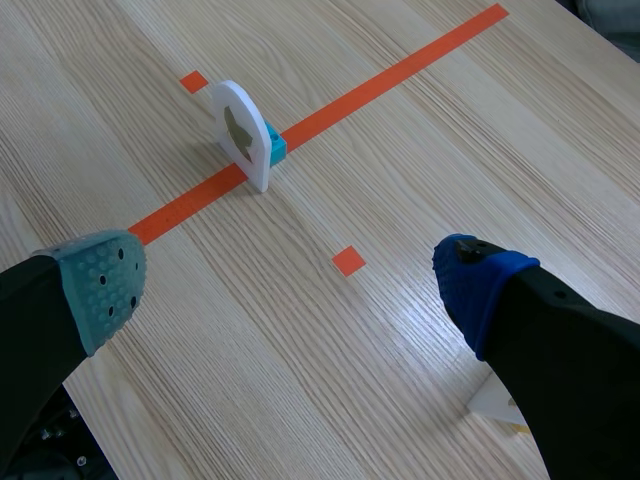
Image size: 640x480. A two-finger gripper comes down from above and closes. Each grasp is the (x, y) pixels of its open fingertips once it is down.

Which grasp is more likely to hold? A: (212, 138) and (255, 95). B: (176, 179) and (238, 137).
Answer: A

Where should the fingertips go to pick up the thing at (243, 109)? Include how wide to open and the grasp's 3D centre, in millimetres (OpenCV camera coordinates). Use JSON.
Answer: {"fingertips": [[213, 128], [271, 117]], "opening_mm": 42, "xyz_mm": [-58, -82, 278]}

